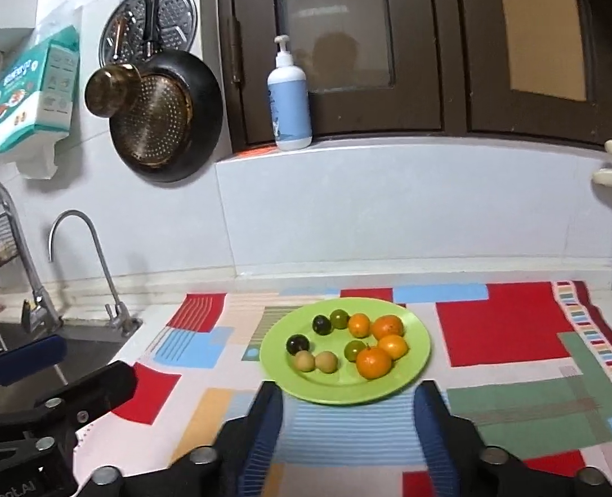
Query: Is the point at [178, 40] nearer than 38 centimetres to the camera or not?
a) Yes
b) No
Result: b
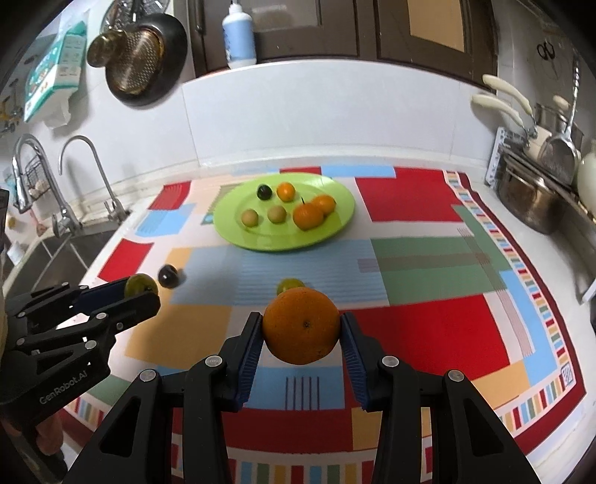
Query: Is the point at [208, 277] nearer than 12 centimetres to the camera or not?
a) Yes
b) No
Result: b
